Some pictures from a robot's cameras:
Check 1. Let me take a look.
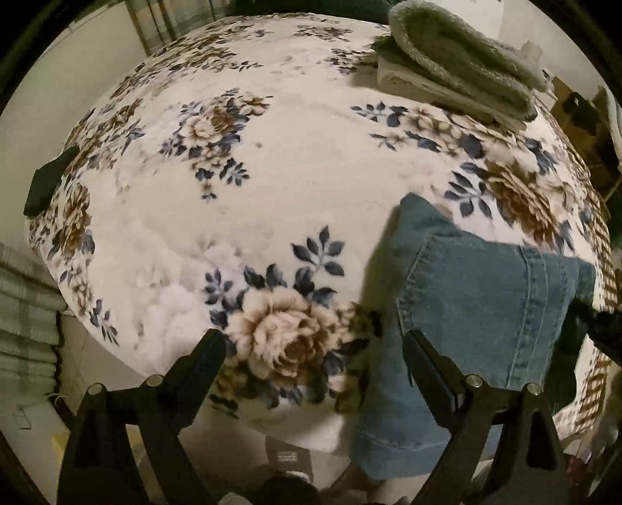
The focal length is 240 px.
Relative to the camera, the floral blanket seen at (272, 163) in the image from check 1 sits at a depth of 27.0 cm.
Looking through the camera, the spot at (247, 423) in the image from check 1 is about 19.0 cm away.
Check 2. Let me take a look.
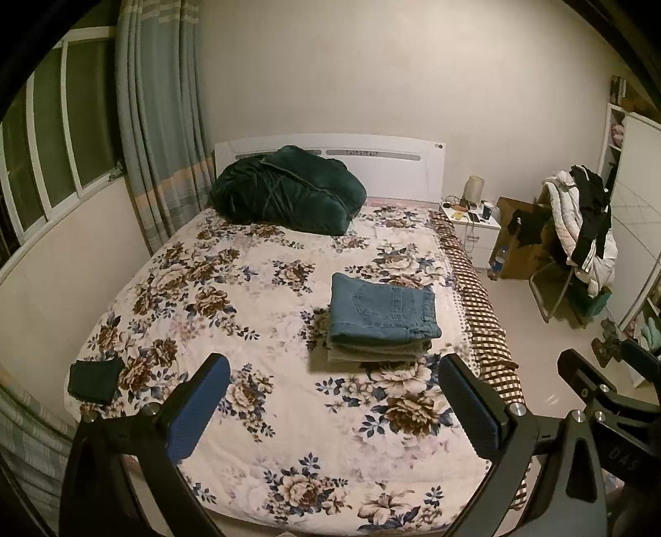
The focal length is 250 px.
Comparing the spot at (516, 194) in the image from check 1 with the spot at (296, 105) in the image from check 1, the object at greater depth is the spot at (296, 105) in the image from check 1.
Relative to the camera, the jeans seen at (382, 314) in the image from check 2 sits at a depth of 68.5 cm.
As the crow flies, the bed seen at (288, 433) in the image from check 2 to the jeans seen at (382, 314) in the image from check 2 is 41.6 cm.
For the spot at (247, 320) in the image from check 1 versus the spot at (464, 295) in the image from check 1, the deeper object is the spot at (247, 320) in the image from check 1.
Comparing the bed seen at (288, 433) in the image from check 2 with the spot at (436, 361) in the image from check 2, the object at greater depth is the spot at (436, 361) in the image from check 2.
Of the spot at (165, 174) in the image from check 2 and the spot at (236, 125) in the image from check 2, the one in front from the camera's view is the spot at (165, 174) in the image from check 2.
